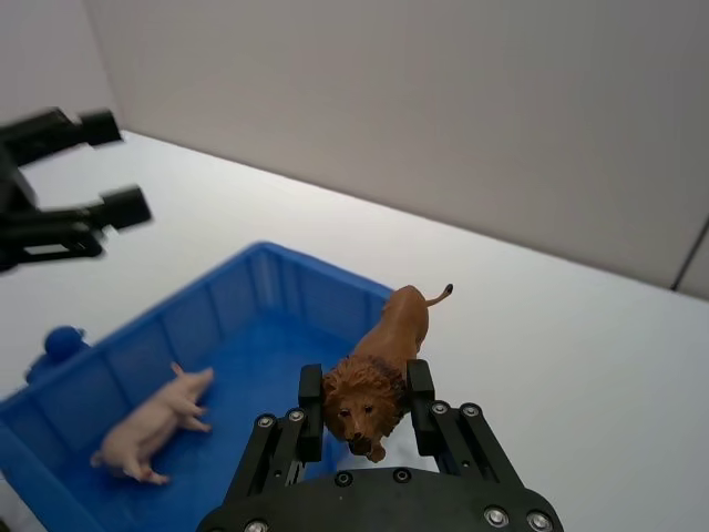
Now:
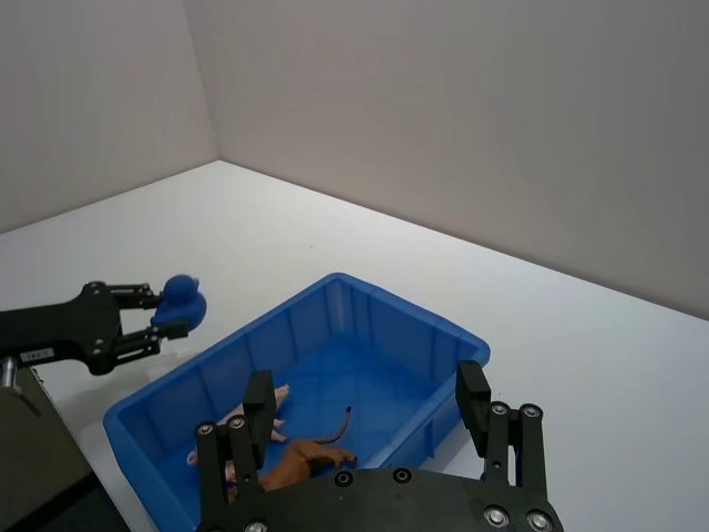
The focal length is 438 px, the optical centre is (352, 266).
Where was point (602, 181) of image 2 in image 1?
[523, 143]
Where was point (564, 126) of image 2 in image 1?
[487, 87]
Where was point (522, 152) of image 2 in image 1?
[447, 115]
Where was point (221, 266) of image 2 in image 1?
[129, 244]
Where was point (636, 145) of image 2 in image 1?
[555, 106]
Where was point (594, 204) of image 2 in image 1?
[517, 166]
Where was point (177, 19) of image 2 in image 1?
out of view
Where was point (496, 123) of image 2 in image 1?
[421, 85]
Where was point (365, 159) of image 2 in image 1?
[285, 125]
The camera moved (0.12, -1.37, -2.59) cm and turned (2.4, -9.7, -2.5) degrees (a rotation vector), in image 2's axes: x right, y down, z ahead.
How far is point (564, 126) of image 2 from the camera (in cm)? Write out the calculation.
In image 1: (487, 87)
Lens distortion: small
Corrected for the turn = (487, 87) rotated by (-2.4, 9.7, 2.5) degrees = (578, 104)
Disparity in y = 104 - 126 = -22 px
Pixels from centre = 104 - 266 = -162 px
Depth = (focal length * move down - pixels from centre * move ahead) / disparity = (438 * (-1.37) - (-162) * (-2.59)) / (-22) = (-600.06 - 419.58) / (-22) = -1019.64 / (-22) = 46.3 cm
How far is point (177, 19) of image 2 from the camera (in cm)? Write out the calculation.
In image 1: out of view, so can't triangulate
Depth by eye ~ 80.2 cm
